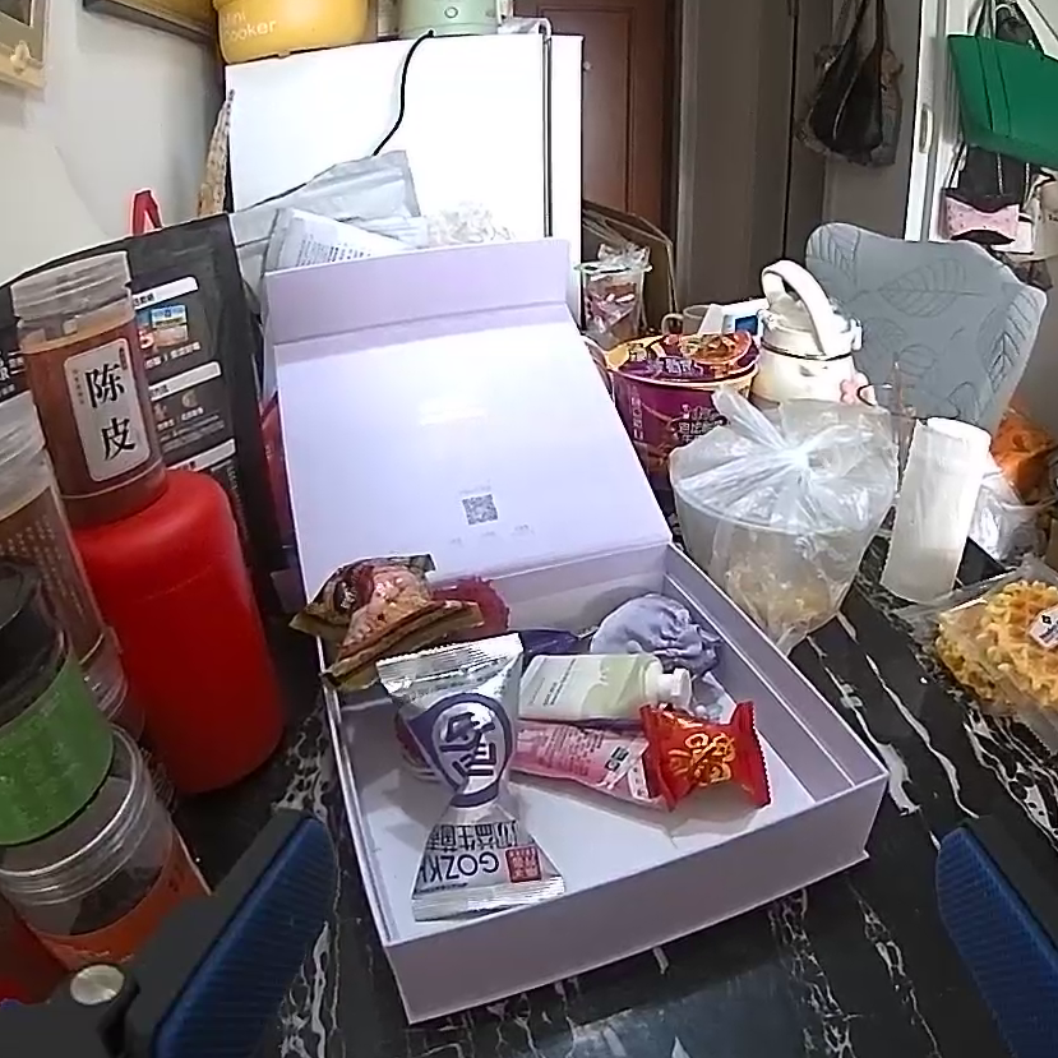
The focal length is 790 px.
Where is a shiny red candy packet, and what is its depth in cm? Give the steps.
Position in the image: (692, 756)
Opposite edges: (647, 759), (762, 754)
Span in the image = √((762 − 647)² + (759 − 754)²) = 115 px
Actual span ≈ 5.7 cm
Depth = focal length × actual span ÷ span in the image = 790 × 5.7 ÷ 115 = 39.2 cm
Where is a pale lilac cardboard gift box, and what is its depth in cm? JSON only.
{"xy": [443, 403], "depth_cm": 50.1}
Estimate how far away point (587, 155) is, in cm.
354.5
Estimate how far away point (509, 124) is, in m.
0.958
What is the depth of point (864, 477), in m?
0.486
